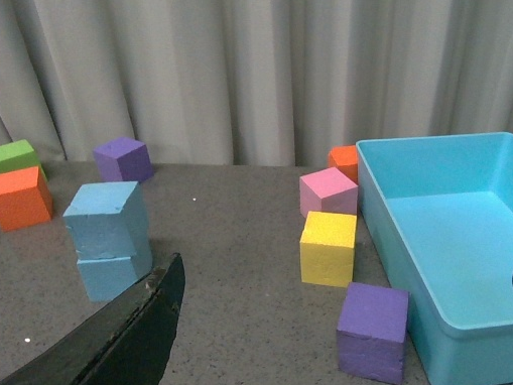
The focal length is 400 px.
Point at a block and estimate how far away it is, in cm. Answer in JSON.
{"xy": [371, 330], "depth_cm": 34.6}
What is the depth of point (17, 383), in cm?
6.0
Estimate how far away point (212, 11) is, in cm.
60.5
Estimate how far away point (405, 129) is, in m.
0.705
